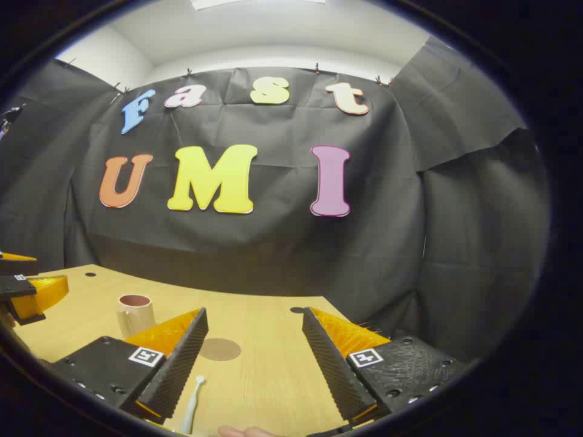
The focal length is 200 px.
estimated depth of the counter @ (269, 359) (cm): 29.0
the counter @ (269, 359) / the surface at (350, 258) distance (cm): 50.0
range to the surface at (109, 121) (cm): 67.7
measured depth of the coaster @ (220, 348) (cm): 29.7
measured depth of the cup @ (136, 313) (cm): 23.4
the surface at (354, 182) observed depth (cm): 69.9
sensor-to-surface at (294, 224) distance (cm): 68.1
